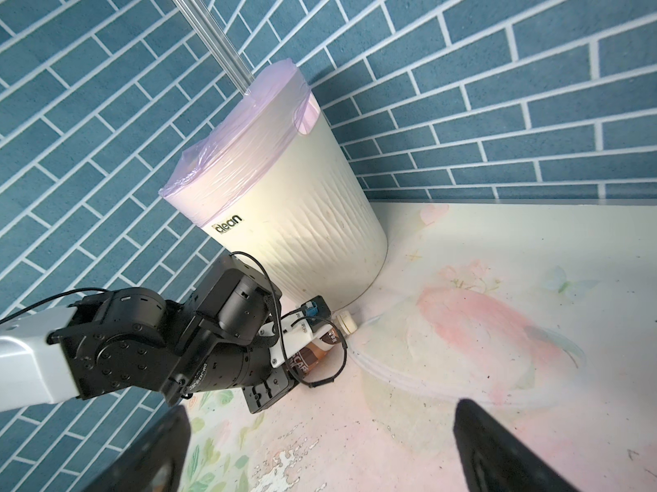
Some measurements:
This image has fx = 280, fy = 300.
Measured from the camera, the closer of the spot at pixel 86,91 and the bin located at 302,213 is the bin located at 302,213.
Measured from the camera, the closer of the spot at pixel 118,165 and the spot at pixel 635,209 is the spot at pixel 635,209.
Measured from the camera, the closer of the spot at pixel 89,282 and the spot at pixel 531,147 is the spot at pixel 531,147.
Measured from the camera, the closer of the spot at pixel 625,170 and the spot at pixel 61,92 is the spot at pixel 625,170.
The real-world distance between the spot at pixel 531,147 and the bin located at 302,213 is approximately 31.2 cm.
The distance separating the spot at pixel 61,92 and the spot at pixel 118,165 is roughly 12.9 cm.
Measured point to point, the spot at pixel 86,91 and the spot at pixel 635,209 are 82.4 cm apart.
